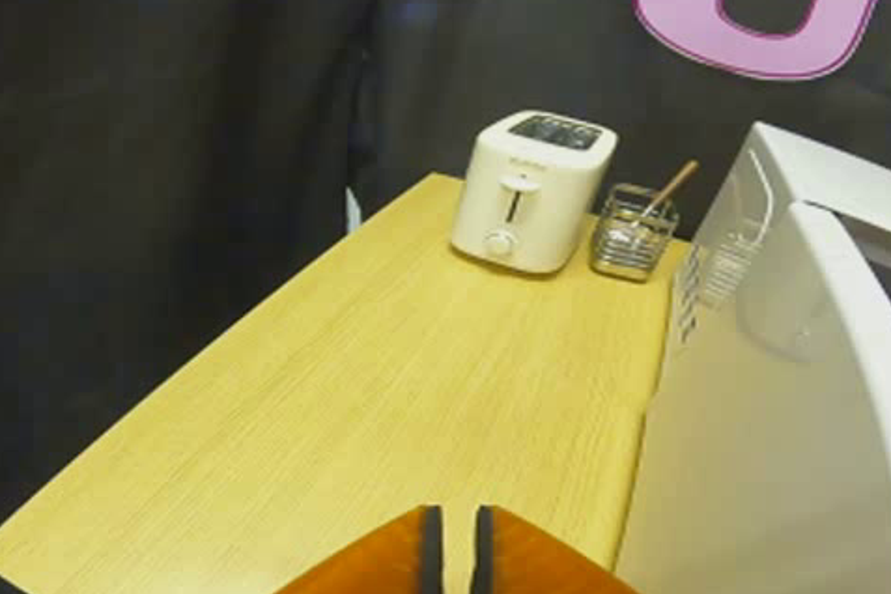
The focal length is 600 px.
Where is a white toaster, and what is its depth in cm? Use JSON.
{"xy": [537, 163], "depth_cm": 52.7}
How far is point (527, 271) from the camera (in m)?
0.624
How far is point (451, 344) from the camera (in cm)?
49.0
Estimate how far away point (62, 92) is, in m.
0.359
